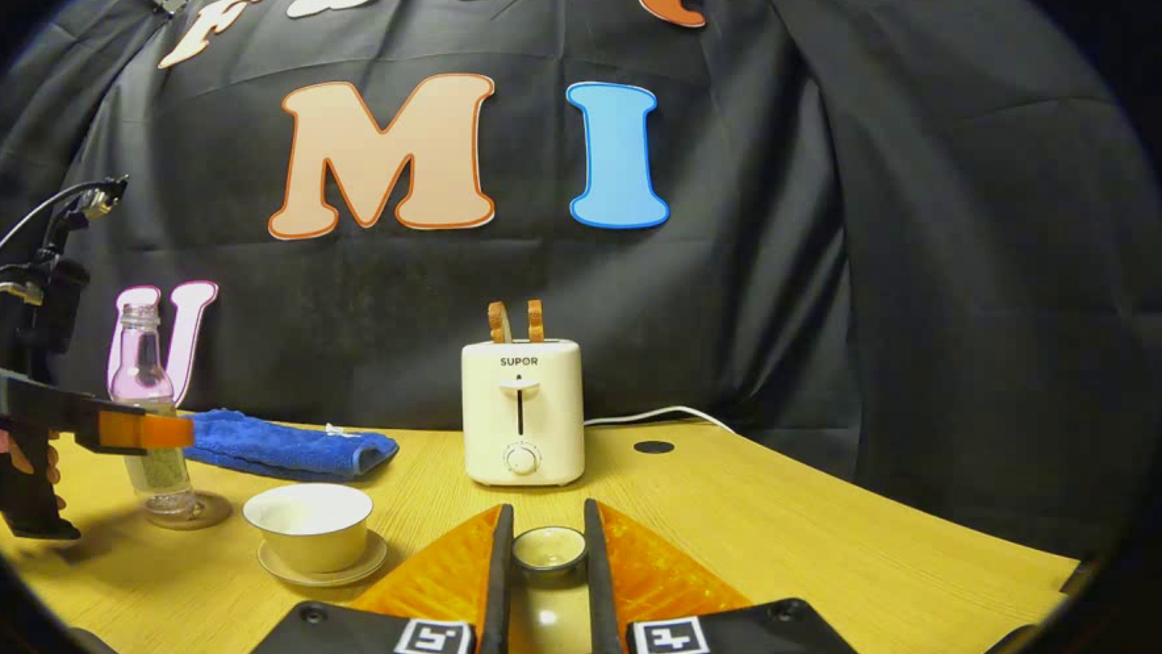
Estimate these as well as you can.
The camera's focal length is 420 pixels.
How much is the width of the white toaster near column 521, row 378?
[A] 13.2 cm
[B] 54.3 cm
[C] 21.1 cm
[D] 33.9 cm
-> A
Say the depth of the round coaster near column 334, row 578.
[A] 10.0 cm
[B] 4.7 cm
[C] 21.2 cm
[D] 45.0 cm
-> C
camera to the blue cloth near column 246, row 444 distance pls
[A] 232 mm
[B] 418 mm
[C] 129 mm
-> B
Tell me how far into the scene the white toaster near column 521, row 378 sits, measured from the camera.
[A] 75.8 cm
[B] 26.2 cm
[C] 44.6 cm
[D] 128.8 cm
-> C
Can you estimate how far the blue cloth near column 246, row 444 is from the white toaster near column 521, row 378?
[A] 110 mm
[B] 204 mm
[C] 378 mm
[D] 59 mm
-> C
